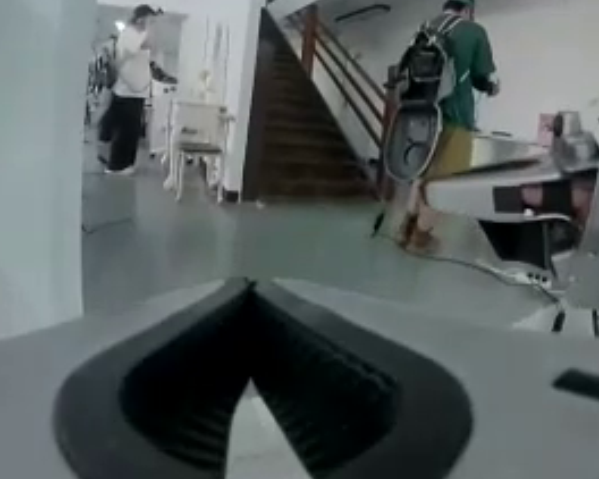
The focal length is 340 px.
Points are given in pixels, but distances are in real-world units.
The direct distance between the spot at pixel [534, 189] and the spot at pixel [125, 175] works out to 11.1 ft.
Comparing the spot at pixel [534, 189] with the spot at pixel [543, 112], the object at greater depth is the spot at pixel [543, 112].
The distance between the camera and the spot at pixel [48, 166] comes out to 1.4 ft.
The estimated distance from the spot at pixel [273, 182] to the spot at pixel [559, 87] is 9.7 ft.
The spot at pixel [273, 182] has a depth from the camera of 9.9 ft.
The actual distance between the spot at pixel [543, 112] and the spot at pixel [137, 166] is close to 14.1 ft.
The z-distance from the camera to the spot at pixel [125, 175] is 9.9 ft.
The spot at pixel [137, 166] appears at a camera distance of 11.1 ft.
